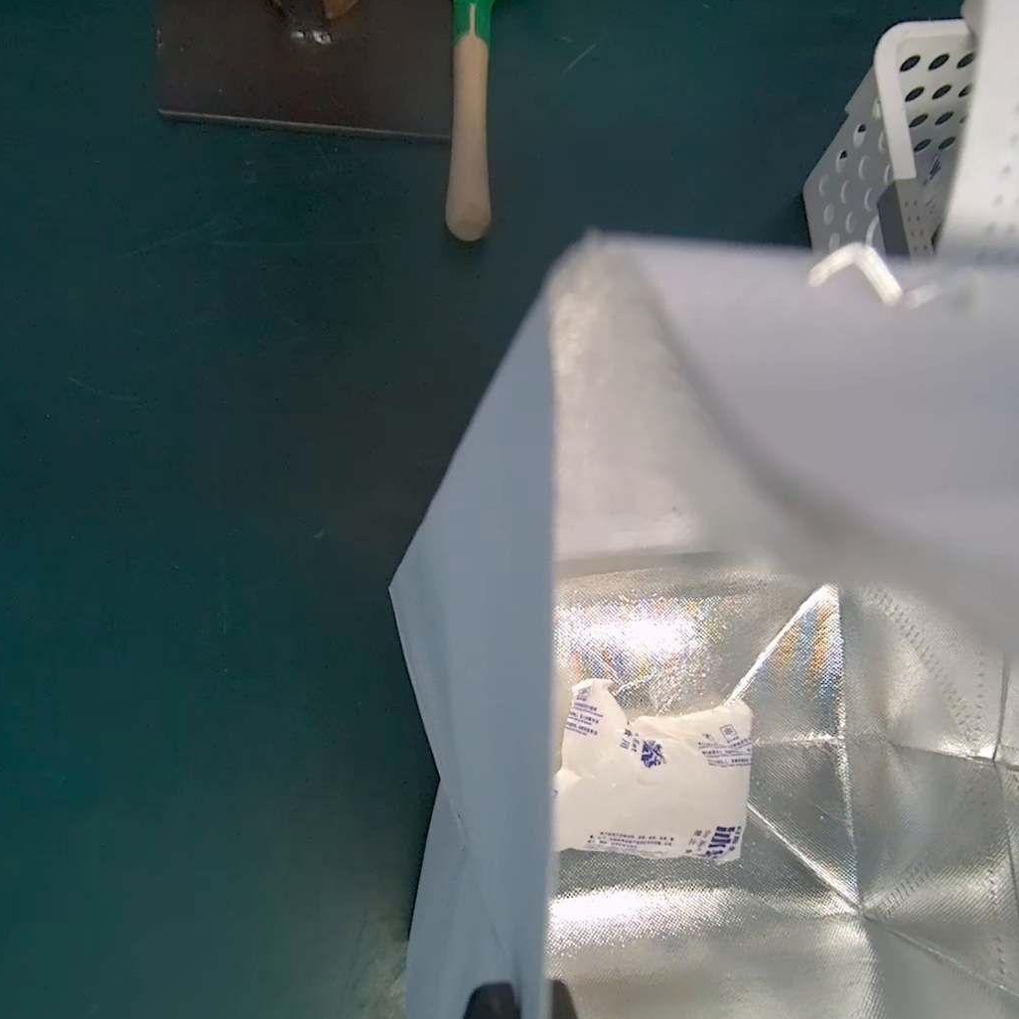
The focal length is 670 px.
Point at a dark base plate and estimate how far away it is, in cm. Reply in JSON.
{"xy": [368, 82], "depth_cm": 32.6}
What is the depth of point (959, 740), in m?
0.292
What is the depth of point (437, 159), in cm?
33.0
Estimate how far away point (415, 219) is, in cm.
32.7
